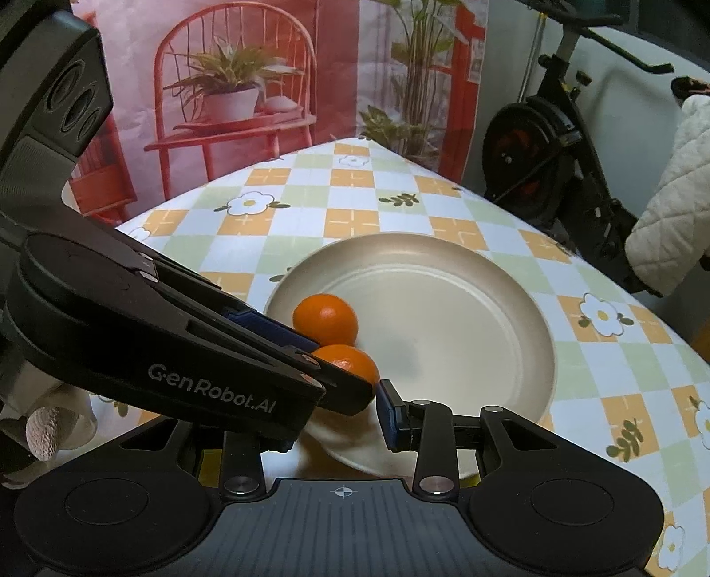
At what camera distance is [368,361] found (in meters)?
0.166

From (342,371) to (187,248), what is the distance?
0.241 m

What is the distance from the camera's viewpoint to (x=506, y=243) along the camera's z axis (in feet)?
1.039

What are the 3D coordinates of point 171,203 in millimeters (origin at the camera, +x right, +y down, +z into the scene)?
(-216, -137, 369)

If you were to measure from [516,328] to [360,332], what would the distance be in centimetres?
11.6

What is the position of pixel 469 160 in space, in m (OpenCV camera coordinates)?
(0.555, -0.653, 1.250)

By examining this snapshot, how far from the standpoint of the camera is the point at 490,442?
0.073m

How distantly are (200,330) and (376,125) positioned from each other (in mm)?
927

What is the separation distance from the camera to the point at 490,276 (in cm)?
24.5

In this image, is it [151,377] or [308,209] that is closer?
[151,377]

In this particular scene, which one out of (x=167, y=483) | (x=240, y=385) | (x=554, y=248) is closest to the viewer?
(x=167, y=483)

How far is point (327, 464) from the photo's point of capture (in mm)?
172

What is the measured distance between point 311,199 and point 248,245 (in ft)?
0.335

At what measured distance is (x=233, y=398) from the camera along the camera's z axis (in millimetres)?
78

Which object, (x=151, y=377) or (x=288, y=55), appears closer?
(x=151, y=377)

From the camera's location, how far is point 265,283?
0.269 m

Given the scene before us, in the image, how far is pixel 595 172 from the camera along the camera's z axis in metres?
0.695

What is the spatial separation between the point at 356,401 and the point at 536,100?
3.896 ft

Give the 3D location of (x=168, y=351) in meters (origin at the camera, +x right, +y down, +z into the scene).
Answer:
(-0.036, 0.009, 0.063)

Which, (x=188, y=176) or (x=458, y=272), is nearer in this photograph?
(x=458, y=272)

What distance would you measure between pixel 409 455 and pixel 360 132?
88.8cm

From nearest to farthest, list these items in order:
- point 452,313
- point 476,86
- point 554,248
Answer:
point 452,313, point 554,248, point 476,86

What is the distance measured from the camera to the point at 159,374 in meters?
0.064
